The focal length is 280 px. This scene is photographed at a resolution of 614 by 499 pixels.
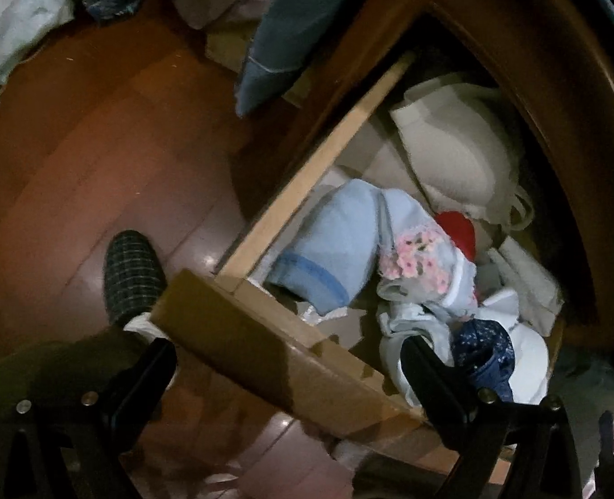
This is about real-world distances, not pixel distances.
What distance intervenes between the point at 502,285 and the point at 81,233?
1.967ft

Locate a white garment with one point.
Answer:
(532, 351)

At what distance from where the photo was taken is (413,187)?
23.7cm

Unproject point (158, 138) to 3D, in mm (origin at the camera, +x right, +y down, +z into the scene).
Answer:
(-261, -201, 409)

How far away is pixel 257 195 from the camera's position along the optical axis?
0.46m

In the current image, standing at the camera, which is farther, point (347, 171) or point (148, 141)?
point (148, 141)

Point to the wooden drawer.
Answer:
(246, 329)

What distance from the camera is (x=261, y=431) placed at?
0.39m

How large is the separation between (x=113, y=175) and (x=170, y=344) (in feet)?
1.43

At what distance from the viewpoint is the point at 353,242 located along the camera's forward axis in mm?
158

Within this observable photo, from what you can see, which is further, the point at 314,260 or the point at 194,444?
the point at 194,444

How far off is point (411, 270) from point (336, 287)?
0.04 meters

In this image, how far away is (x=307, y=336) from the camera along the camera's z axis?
0.395 feet

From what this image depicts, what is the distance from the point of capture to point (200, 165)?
1.410 feet

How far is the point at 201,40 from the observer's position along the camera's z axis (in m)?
0.46

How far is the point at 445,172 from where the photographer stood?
0.683ft

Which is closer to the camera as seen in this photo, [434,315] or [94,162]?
[434,315]

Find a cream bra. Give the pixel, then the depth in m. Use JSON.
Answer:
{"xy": [456, 159], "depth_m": 0.199}

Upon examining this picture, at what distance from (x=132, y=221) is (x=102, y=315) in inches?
6.39

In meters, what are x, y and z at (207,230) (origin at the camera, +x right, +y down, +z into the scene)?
(-0.160, -0.032, 0.422)
